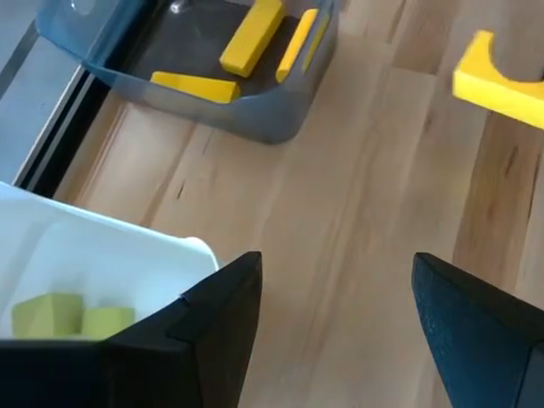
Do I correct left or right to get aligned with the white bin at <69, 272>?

Left.

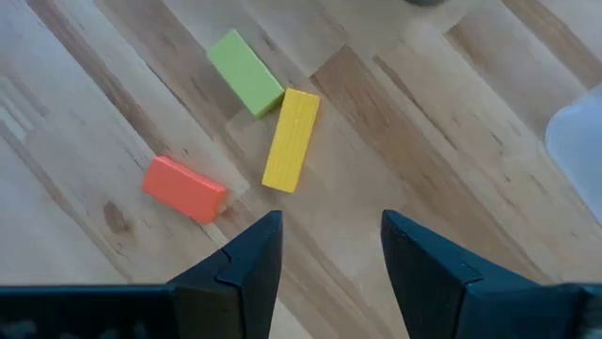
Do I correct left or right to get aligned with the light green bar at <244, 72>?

Left.

